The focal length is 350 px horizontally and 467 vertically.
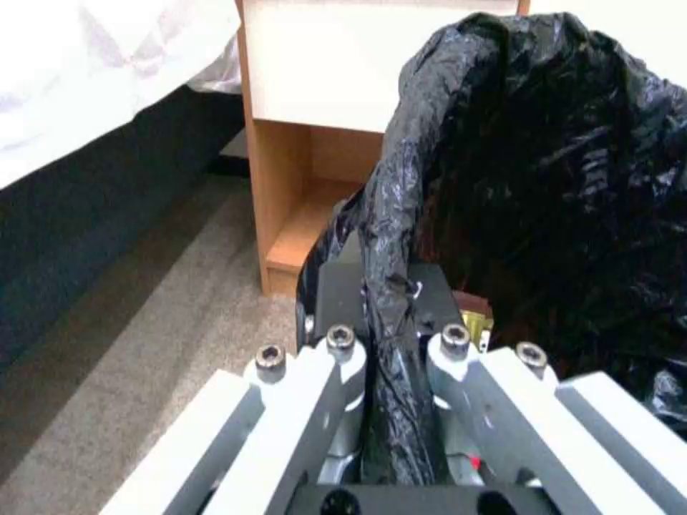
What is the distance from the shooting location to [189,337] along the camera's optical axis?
633mm

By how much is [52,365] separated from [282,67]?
0.54m

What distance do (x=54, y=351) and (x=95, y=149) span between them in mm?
368

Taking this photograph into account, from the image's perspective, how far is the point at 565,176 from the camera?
19.1 cm

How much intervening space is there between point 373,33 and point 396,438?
441mm

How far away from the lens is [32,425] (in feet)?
1.68

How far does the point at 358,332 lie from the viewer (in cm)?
10.0

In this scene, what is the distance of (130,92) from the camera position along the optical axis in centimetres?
35.0

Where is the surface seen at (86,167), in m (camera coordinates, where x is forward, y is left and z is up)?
(0.395, 0.293, 0.077)

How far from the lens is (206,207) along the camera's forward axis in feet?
3.06

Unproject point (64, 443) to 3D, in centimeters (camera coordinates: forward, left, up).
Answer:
(49.8, 40.2, -20.1)

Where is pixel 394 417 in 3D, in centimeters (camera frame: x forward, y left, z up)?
(9.0, -1.3, -3.1)

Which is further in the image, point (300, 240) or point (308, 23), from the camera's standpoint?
point (300, 240)

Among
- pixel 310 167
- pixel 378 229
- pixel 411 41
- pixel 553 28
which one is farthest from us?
pixel 310 167

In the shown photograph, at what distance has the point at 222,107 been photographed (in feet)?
2.24

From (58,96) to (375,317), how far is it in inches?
12.69

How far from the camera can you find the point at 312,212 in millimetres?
787

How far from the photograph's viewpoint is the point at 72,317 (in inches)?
25.74

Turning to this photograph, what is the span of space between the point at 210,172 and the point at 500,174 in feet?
3.33

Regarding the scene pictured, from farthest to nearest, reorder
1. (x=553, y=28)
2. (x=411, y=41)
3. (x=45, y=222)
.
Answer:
(x=411, y=41)
(x=45, y=222)
(x=553, y=28)

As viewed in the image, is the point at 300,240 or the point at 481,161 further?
the point at 300,240

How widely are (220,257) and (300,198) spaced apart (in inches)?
8.28

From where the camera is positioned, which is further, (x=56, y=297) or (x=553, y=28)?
(x=56, y=297)
